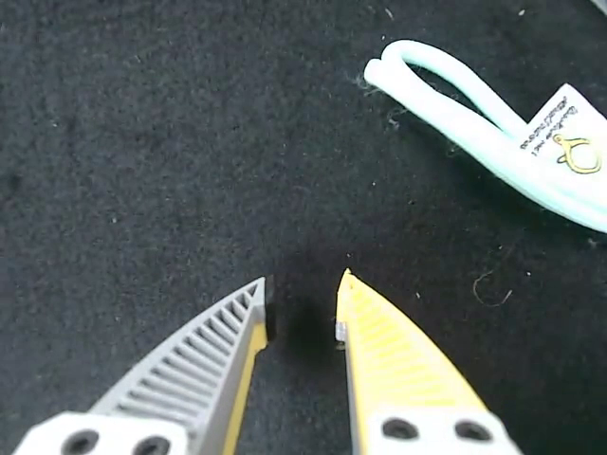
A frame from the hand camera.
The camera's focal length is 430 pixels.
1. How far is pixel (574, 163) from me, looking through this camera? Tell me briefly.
Pixel (574, 163) is at a depth of 14.2 cm.
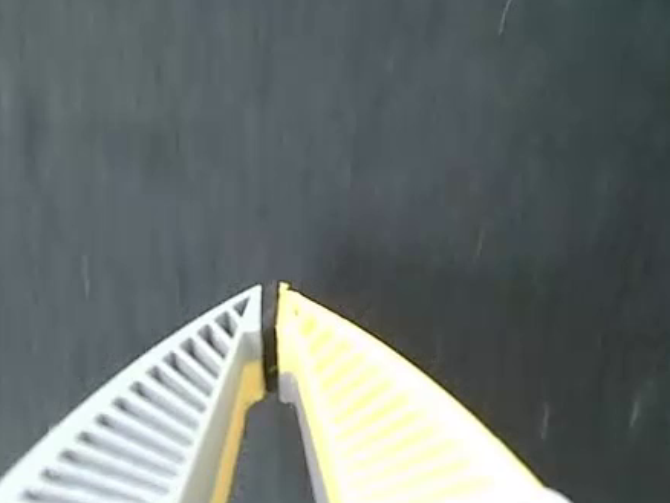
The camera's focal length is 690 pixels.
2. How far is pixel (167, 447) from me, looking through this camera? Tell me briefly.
Pixel (167, 447) is at a depth of 9.1 cm.
